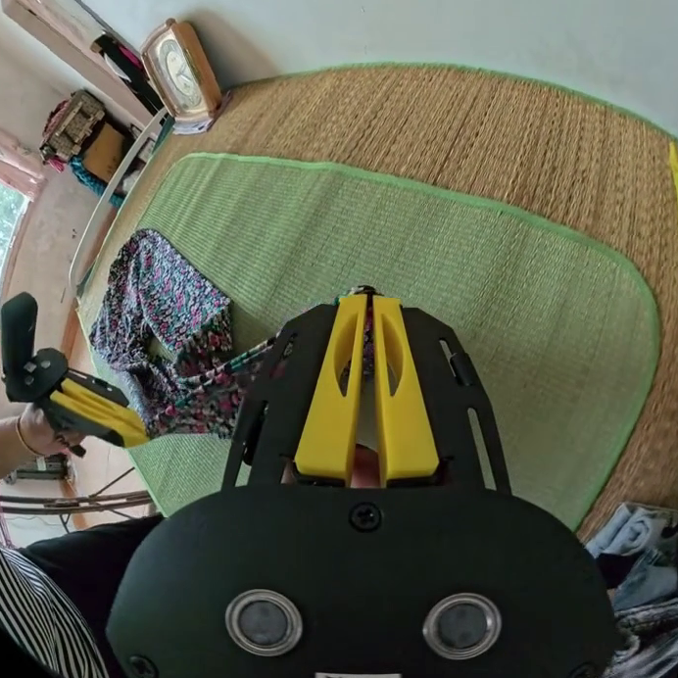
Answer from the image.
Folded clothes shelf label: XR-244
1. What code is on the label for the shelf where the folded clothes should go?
The code on the shelf label is XR-244.
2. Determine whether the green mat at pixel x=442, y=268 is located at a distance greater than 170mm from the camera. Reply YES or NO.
YES
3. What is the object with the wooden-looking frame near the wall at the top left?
A clock
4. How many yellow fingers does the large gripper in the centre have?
Two fingers
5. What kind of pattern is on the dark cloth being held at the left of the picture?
Floral
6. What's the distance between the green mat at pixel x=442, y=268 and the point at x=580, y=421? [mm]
201mm
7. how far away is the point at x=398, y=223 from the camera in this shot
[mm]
287mm
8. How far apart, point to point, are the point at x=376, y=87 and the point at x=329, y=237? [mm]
292mm
